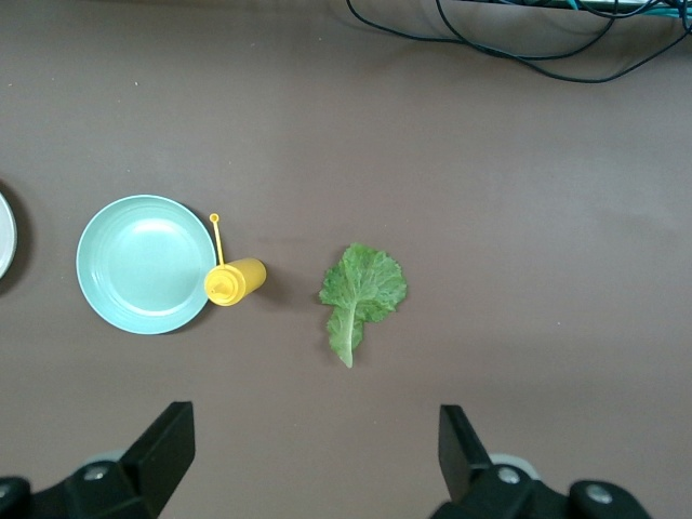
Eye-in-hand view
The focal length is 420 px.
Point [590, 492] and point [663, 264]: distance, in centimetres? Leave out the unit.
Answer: 67
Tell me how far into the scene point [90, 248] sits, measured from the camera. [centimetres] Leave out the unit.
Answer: 59
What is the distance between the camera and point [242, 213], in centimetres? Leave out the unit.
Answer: 61
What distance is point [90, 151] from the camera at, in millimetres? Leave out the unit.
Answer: 601
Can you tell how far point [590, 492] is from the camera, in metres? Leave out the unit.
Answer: 0.10
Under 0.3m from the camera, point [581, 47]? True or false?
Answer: False
